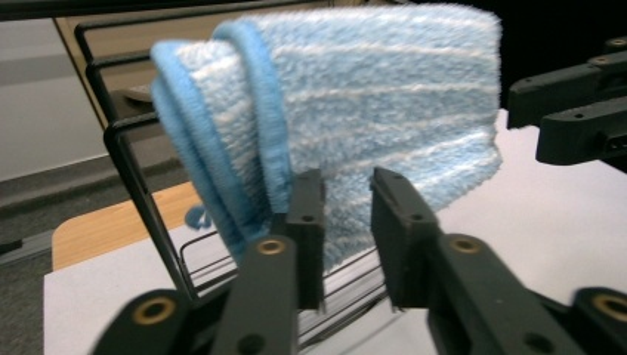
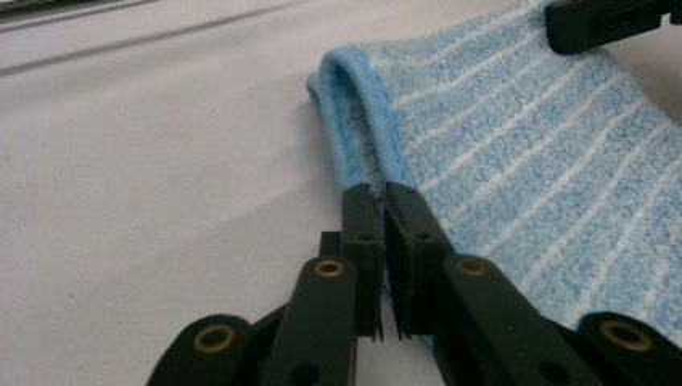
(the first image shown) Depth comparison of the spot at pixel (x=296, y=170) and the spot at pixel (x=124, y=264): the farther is the spot at pixel (x=124, y=264).
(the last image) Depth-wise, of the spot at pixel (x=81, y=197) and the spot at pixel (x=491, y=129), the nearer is the spot at pixel (x=81, y=197).
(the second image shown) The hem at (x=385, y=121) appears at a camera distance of 9.6 cm.
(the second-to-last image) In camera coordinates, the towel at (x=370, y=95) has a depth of 12.8 cm.
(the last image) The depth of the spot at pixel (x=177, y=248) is 10.4 cm.
